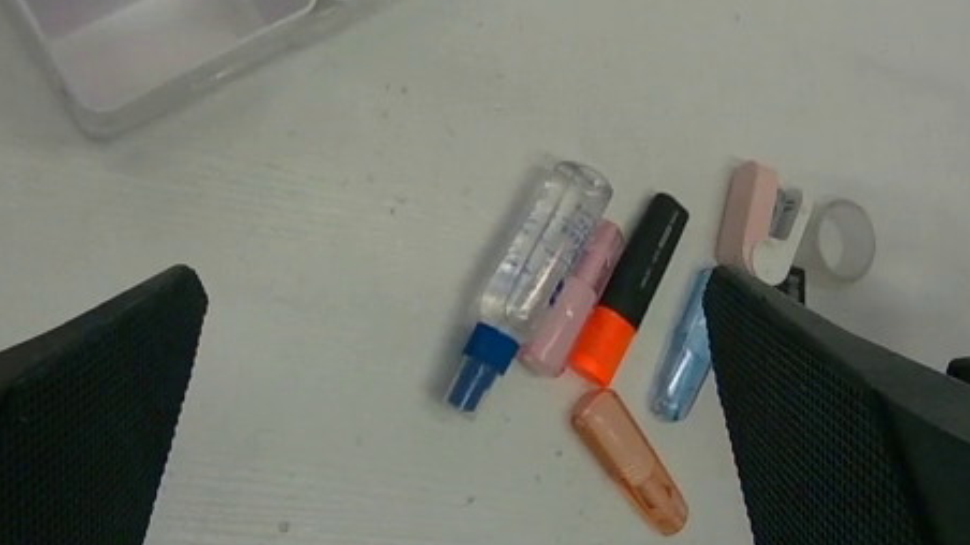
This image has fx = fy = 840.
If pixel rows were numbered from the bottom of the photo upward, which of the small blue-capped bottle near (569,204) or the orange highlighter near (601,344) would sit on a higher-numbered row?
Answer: The small blue-capped bottle.
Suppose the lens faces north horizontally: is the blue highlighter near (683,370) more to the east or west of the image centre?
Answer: East.
